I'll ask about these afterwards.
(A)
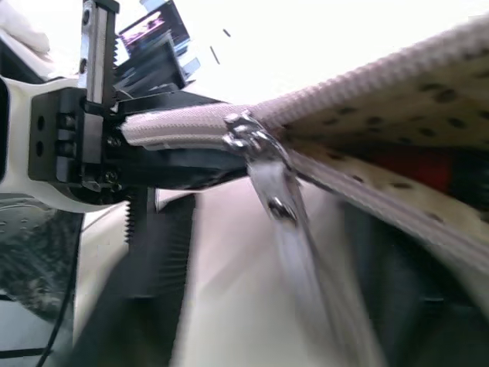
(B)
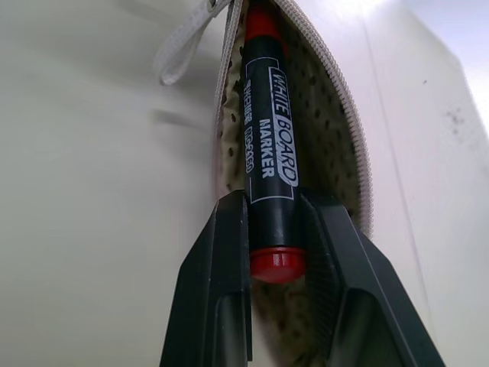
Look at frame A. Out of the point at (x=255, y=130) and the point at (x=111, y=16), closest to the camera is the point at (x=255, y=130).
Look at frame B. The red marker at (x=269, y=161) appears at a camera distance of 0.10 meters.
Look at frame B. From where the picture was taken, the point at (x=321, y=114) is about 0.13 meters away.
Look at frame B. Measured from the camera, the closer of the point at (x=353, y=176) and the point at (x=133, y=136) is the point at (x=353, y=176).
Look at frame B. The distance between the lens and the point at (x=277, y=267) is 0.08 meters.
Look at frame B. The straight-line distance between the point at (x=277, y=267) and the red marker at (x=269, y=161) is 0.03 meters.
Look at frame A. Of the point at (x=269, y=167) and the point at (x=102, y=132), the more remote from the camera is the point at (x=102, y=132).
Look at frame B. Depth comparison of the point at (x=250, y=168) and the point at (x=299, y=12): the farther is the point at (x=299, y=12).
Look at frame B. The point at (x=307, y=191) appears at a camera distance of 0.09 meters.
